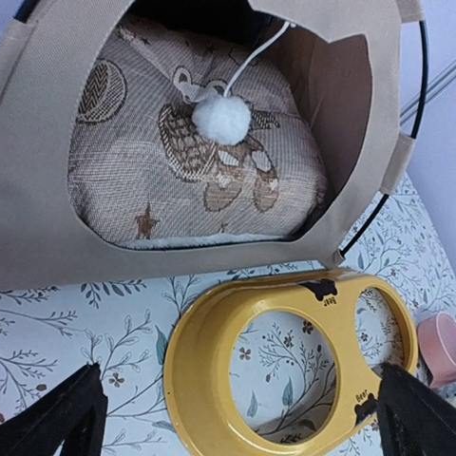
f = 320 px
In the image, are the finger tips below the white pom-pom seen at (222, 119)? Yes.
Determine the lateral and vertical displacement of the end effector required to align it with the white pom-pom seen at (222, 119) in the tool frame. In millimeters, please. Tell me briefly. It's 14 millimeters left and 57 millimeters up.
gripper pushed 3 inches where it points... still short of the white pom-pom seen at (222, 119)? yes
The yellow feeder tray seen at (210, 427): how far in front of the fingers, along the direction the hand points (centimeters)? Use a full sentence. To be level with the yellow feeder tray seen at (210, 427), the gripper must still advance 7.1 centimeters.
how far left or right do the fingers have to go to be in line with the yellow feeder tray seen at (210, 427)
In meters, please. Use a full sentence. Seen from the wrist camera, the yellow feeder tray seen at (210, 427) is offset from the fingertips by 0.025 meters left.
